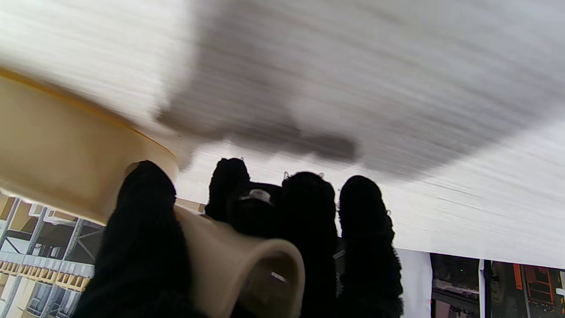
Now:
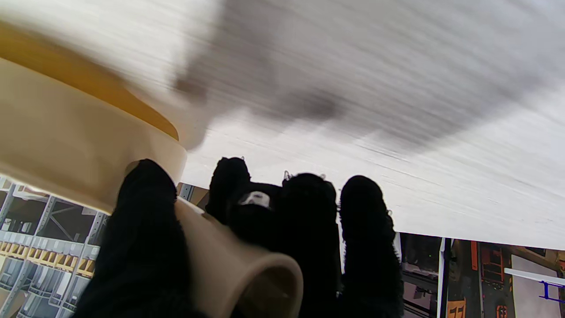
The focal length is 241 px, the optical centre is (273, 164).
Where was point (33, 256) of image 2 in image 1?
[61, 280]
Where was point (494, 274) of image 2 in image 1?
[542, 294]
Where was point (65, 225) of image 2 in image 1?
[92, 249]
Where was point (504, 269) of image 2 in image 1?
[554, 289]
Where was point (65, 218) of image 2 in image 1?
[92, 242]
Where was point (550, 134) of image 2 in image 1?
out of view
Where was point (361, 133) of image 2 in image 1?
[429, 167]
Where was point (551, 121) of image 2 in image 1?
out of view
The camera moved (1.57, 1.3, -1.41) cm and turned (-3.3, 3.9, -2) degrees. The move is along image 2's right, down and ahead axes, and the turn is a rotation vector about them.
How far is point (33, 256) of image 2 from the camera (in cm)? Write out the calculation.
Same point in image 1: (61, 280)
Lens distortion: small
Without the rotation = (61, 280) rotated by (3.3, -3.9, 2) degrees = (32, 262)
Disparity in y = 262 - 256 = 6 px, too small to triangulate
Depth: about 62.2 cm
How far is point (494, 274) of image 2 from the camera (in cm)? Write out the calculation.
Same point in image 1: (542, 294)
Lens distortion: too large to triangulate
Depth: about 115.9 cm
